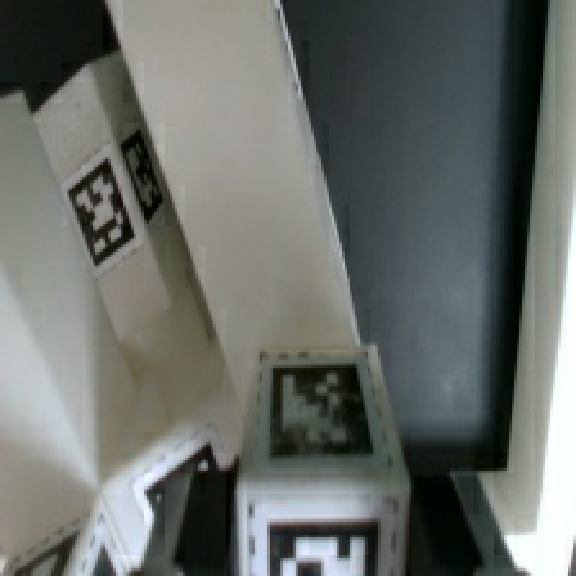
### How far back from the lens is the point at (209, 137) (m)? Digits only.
0.094

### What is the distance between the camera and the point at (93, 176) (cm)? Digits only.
16.0

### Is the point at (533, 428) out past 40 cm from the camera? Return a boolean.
false

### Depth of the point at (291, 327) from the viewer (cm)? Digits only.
10.3

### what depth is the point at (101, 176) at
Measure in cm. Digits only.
16.0

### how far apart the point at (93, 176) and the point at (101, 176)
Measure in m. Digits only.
0.003

